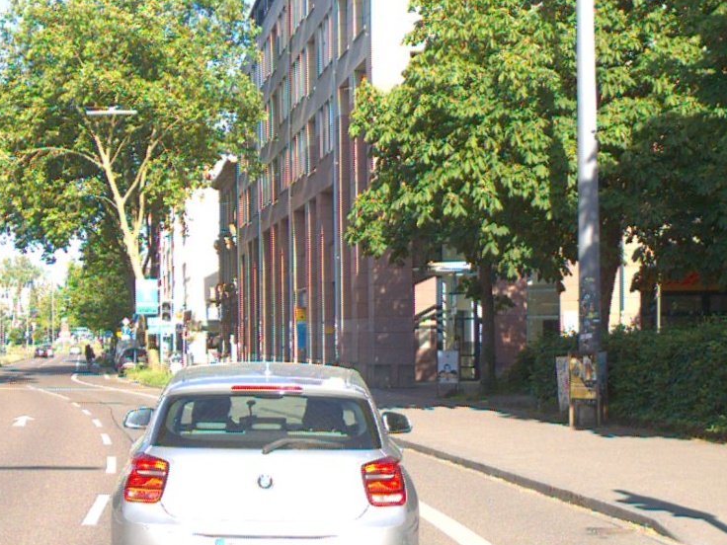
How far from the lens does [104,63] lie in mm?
71614

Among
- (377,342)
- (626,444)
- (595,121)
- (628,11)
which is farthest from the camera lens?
(377,342)

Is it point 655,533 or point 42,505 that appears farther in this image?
point 42,505

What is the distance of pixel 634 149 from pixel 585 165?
96.8 inches

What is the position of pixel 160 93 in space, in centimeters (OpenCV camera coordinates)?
(-918, -773, 7197)

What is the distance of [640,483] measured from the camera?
1744cm

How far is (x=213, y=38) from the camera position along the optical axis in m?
75.1

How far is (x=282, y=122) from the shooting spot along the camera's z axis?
259 feet

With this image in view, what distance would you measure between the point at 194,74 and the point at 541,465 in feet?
182

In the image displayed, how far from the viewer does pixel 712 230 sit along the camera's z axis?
30.1 m

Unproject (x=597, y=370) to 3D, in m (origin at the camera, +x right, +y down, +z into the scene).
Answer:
(4.01, 1.62, 27.73)

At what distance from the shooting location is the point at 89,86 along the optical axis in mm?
70262

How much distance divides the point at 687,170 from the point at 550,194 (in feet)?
8.46

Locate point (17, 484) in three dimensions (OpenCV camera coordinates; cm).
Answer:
(-410, 239, 1865)

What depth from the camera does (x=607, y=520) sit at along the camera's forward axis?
14.9 metres

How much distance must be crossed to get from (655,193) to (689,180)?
3.13ft

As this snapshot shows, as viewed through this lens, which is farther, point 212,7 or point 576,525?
point 212,7

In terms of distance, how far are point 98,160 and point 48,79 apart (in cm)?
839

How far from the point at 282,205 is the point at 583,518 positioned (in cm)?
6454

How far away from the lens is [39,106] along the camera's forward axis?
71.8 m

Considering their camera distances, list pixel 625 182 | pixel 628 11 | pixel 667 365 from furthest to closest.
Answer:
pixel 628 11
pixel 625 182
pixel 667 365

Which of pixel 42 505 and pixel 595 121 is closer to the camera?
pixel 42 505

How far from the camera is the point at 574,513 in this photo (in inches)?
614
